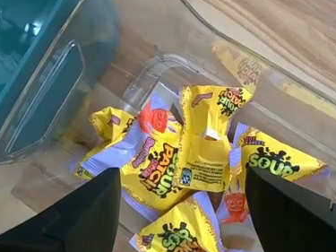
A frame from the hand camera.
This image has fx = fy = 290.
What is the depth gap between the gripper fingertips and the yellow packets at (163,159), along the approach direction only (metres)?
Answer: ~0.094 m
